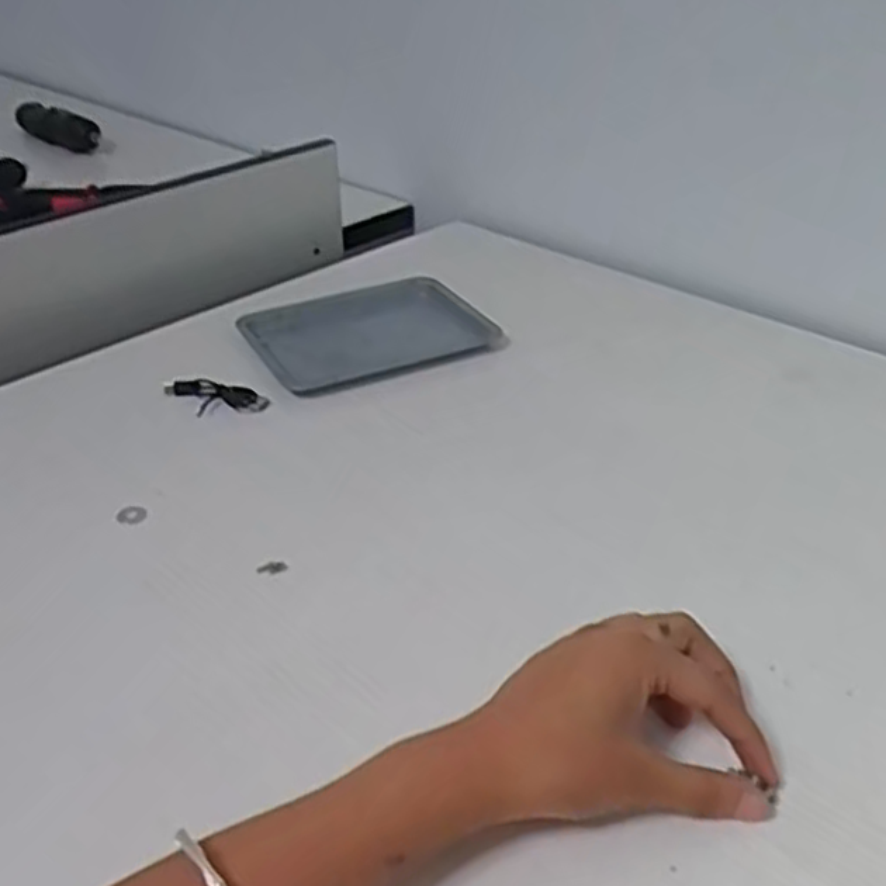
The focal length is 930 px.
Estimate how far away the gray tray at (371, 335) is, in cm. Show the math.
Opposite edges: (262, 361), (482, 312)
Actual size ≈ 16.7 cm
Apparent size = sqrt((482 - 262)^2 + (361 - 312)^2) = 225 px
Distance from the camera = focal length * actual size / apparent size = 930 * 16.7 / 225 = 69.0 cm
